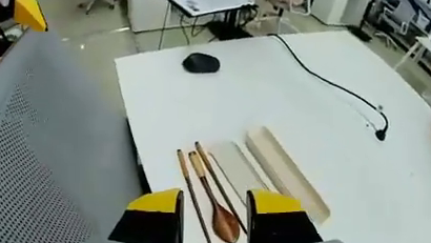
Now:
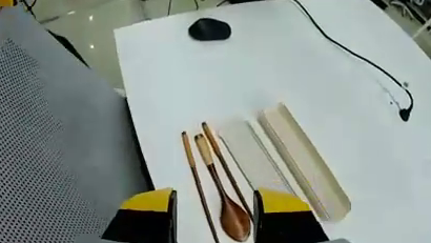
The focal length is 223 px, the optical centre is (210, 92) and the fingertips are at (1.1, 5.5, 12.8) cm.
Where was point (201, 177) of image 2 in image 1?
[194, 187]
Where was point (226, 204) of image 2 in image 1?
[217, 210]
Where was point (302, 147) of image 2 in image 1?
[284, 165]
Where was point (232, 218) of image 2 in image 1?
[223, 222]
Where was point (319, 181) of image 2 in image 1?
[300, 193]
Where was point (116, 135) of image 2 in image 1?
[118, 150]
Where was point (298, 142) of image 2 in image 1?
[280, 160]
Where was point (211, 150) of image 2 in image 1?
[203, 165]
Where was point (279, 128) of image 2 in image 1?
[262, 148]
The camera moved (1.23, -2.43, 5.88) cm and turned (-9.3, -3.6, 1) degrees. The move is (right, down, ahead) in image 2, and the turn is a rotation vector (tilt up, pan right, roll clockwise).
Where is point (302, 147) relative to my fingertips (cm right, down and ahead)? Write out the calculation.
In image 1: (284, 165)
Lens distortion: large, but it has little effect on this depth
Without the rotation = (284, 165) rotated by (9.3, 3.6, -1) degrees = (298, 126)
Shift in y = 126 − 147 = -21 px
Pixels from centre = 126 − 92 = 34 px
Depth = (focal length × move down − pixels from centre × move ahead) / shift = (223 × (-2.43) − 34 × 5.88) / (-21) = (-541.89 − 199.92) / (-21) = -741.81 / (-21) = 35.3 cm
Right of the camera ≈ 15.7 cm
Down from the camera ≈ 9.6 cm
Offset = (right, down, depth) − fingertips = (15.7, 9.6, 35.3) − (1.1, 5.5, 12.8) = (14.6, 4.1, 22.5) cm
Would the fingertips close on that exact spot? no
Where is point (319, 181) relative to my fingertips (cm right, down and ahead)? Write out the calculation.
In image 1: (300, 193)
Lens distortion: large, but it has little effect on this depth
Without the rotation = (300, 193) rotated by (9.3, 3.6, -1) degrees = (312, 152)
Shift in y = 152 − 181 = -29 px
Pixels from centre = 152 − 92 = 60 px
Depth = (focal length × move down − pixels from centre × move ahead) / shift = (223 × (-2.43) − 60 × 5.88) / (-29) = (-541.89 − 352.8) / (-29) = -894.69 / (-29) = 30.9 cm
Right of the camera ≈ 17.4 cm
Down from the camera ≈ 14.4 cm
Offset = (right, down, depth) − fingertips = (17.4, 14.4, 30.9) − (1.1, 5.5, 12.8) = (16.3, 8.9, 18.1) cm
Would the fingertips close on that exact spot? no
